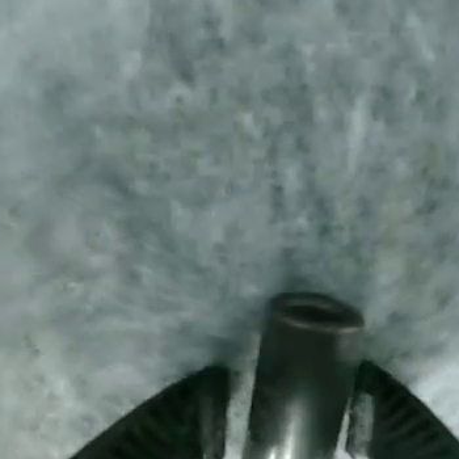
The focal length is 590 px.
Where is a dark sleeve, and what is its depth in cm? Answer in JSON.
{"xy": [298, 396], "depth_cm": 9.8}
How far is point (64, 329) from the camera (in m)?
0.108
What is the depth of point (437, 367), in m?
0.118
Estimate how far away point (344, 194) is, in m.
0.105
